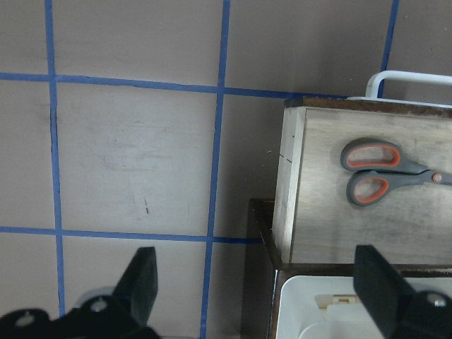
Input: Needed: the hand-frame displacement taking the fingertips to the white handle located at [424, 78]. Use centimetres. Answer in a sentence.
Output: To touch the white handle located at [424, 78], the robot must shift its gripper 18.6 cm right, 9.3 cm up and 21.4 cm forward.
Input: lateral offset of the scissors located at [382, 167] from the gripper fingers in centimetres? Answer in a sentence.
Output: The left/right displacement of the scissors located at [382, 167] relative to the tool tip is 16.0 cm right.
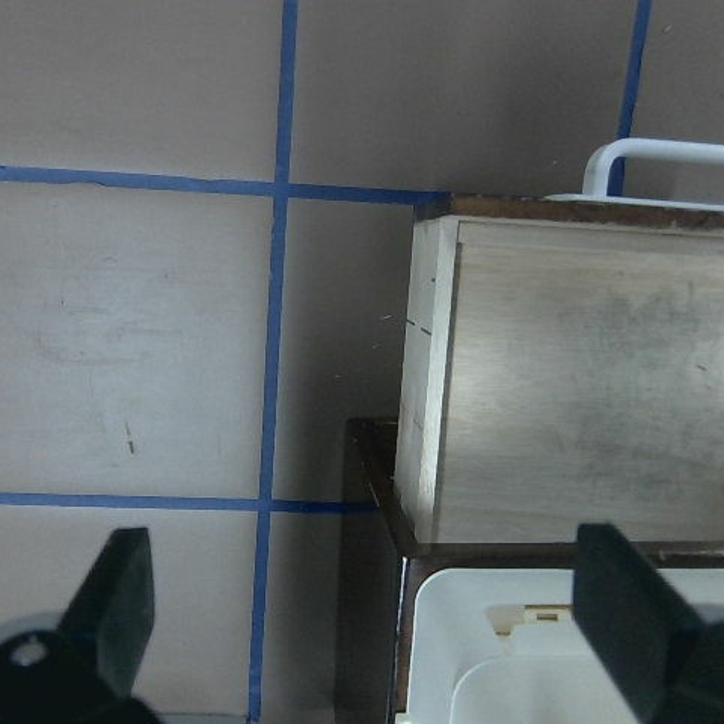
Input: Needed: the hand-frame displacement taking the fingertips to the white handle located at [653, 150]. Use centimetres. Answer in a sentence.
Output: To touch the white handle located at [653, 150], the robot must shift its gripper 15.3 cm right, 10.1 cm up and 22.0 cm forward.
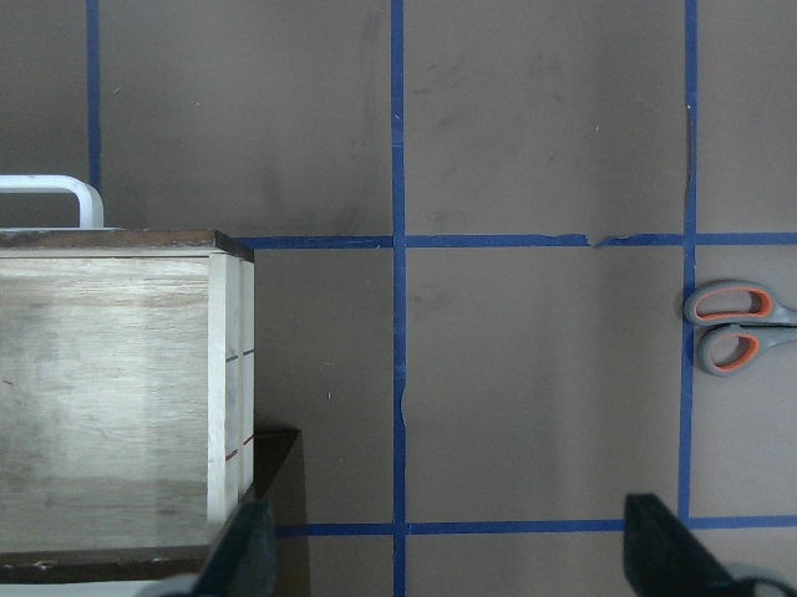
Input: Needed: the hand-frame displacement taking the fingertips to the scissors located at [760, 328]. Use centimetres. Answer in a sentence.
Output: To touch the scissors located at [760, 328], the robot must shift its gripper 27.9 cm right, 0.2 cm up and 31.6 cm forward.
